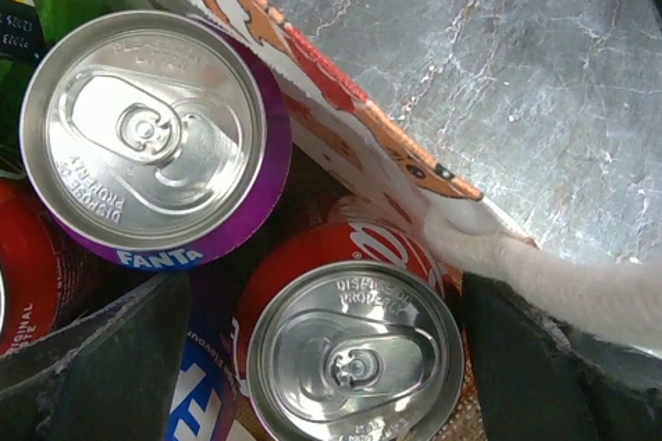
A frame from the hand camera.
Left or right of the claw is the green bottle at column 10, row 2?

With the gripper as reference, the green bottle at column 10, row 2 sits to the left.

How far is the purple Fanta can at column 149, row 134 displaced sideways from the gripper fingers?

Measured sideways from the fingers, the position of the purple Fanta can at column 149, row 134 is 1.4 inches left.

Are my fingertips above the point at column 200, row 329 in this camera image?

Yes.

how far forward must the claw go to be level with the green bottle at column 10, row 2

Moving straight along its axis, the tool tip reaches the level of the green bottle at column 10, row 2 after 1.2 inches.

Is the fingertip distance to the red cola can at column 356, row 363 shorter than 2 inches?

Yes

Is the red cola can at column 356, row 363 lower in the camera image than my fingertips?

Yes.

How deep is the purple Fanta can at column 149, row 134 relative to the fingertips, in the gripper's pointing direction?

The remaining forward travel before the fingers are even with the purple Fanta can at column 149, row 134 is 0.2 inches.

